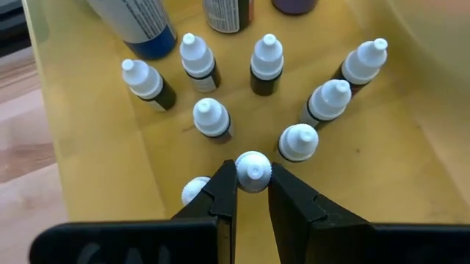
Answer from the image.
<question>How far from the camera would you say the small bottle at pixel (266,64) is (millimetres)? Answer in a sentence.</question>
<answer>The range from the camera to the small bottle at pixel (266,64) is 120 millimetres.</answer>
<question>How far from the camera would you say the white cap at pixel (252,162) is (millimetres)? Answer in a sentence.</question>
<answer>The range from the camera to the white cap at pixel (252,162) is 99 millimetres.</answer>
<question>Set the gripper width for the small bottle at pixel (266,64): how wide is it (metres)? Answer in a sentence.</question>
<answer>The physical width of the small bottle at pixel (266,64) comes out to 0.017 metres.</answer>
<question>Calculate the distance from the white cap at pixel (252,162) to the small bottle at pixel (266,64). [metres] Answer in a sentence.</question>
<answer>In the real scene, the white cap at pixel (252,162) and the small bottle at pixel (266,64) are separated by 0.052 metres, point to point.</answer>
